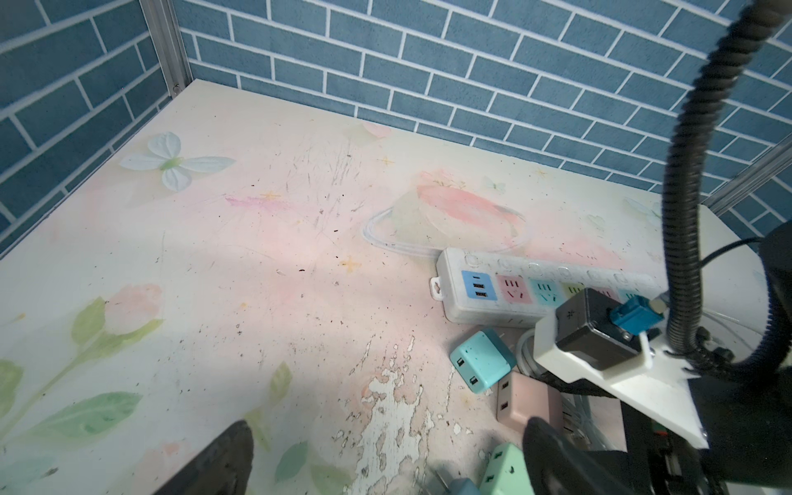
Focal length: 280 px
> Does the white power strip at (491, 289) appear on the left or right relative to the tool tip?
Confirmed: right.
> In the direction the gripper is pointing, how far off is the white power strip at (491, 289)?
Estimated 0.192 metres.
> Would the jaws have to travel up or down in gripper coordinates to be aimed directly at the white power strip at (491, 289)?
Go down.
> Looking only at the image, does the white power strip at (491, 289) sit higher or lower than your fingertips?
The white power strip at (491, 289) is higher in the image.
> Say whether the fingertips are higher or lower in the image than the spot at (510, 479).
In the image, the fingertips appear higher than the spot at (510, 479).
